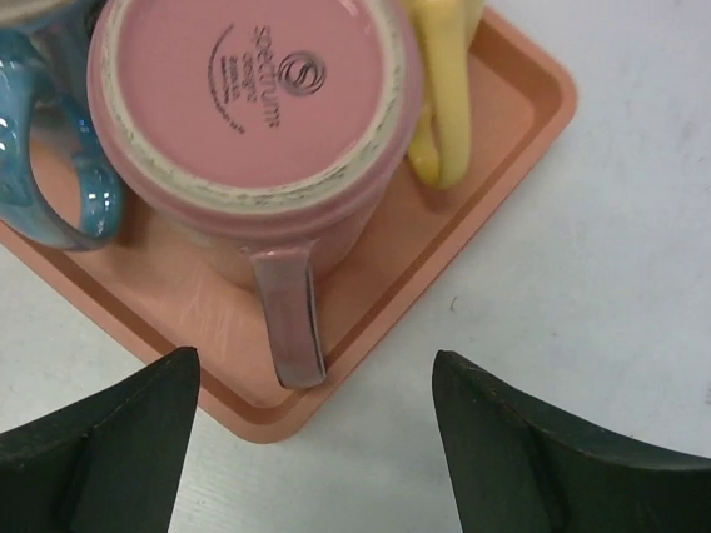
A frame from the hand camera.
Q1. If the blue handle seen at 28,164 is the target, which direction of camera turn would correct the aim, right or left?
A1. left

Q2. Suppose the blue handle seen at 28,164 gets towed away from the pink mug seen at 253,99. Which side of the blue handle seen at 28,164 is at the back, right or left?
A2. right

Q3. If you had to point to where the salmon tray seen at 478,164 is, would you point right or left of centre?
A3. right

